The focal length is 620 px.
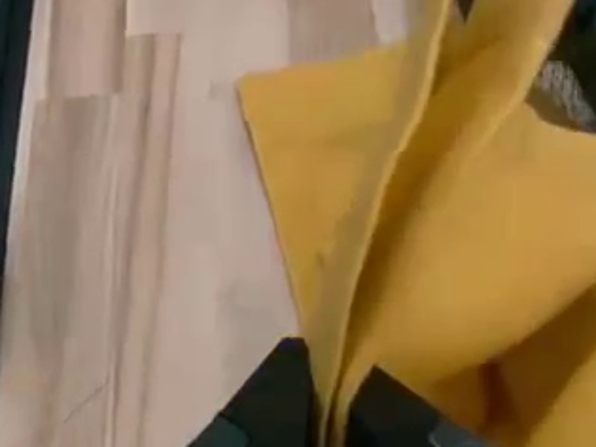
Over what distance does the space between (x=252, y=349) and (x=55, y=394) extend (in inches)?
3.26

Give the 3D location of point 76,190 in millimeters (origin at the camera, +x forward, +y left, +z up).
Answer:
(284, 106, 16)

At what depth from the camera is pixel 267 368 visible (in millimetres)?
88

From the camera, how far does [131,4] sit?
337mm

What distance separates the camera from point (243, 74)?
31.3cm

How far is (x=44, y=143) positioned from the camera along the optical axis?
0.973 ft

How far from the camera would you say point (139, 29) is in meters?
0.329

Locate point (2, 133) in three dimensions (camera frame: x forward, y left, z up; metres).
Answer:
(0.300, 0.150, 0.046)

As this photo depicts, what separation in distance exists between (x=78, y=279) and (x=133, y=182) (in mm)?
53

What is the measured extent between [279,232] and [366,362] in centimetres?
18.4

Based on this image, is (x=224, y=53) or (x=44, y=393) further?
(x=224, y=53)

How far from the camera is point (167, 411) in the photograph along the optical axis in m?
0.237

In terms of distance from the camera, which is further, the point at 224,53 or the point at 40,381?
the point at 224,53

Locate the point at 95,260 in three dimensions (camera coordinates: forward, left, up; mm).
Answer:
(268, 91, -17)

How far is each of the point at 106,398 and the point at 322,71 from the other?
18.6 cm

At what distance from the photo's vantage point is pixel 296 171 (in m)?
0.284

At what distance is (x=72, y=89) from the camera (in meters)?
0.311

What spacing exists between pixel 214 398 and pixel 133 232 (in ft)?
0.280

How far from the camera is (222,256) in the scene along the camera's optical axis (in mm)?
268

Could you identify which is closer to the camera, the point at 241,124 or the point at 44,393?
the point at 44,393

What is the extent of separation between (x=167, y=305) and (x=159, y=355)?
0.022 metres
